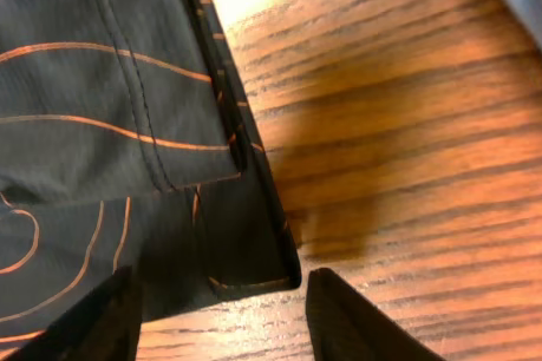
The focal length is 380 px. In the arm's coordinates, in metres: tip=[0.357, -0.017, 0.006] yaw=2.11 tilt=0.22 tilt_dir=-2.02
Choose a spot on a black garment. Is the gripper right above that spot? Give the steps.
Black garment: pixel (57, 159)
Going straight down, the gripper lands at: (228, 260)
Offset right in the picture ≈ -0.047 m
Offset up in the picture ≈ 0.028 m
Picture right, in the arm's axes = (cos(yaw), sin(yaw)) = (cos(2.11), sin(2.11)) = (-0.513, 0.858)
Picture up, in the arm's axes = (-sin(yaw), cos(yaw)) = (-0.858, -0.513)
Move = offset right * picture right + offset up * picture up = -0.047 * (-0.513, 0.858) + 0.028 * (-0.858, -0.513) = (0.000, -0.055) m
Target = tip + move = (0.357, -0.017) + (0.000, -0.055) = (0.357, -0.072) m
Distance to move = sqrt(0.000^2 + (-0.055)^2) = 0.055 m
Lined up (within 0.02 m)? 0.055 >= 0.02, so no
